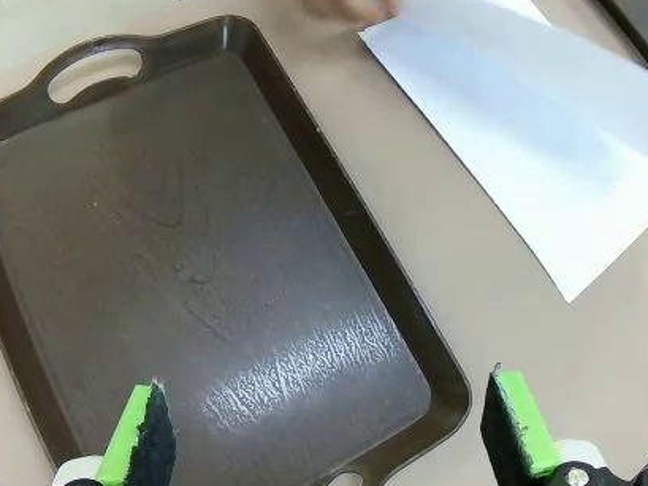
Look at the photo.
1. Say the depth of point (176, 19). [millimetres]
484 millimetres
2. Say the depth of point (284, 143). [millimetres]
461 millimetres
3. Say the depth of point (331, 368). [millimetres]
414 millimetres
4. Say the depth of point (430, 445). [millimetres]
388 millimetres
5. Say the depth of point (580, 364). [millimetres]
457 millimetres
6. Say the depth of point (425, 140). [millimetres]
494 millimetres
